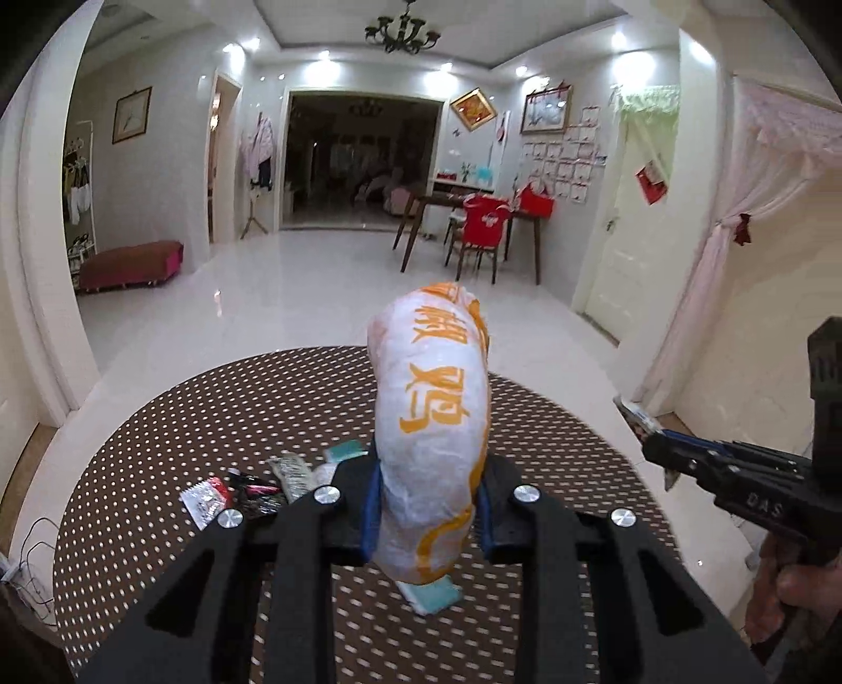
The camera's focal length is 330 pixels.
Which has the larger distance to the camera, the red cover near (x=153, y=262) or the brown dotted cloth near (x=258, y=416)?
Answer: The red cover is the farther one.
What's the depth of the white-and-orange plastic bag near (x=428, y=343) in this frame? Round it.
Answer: Its depth is about 10 cm.
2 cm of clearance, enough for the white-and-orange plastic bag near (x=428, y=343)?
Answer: Nope
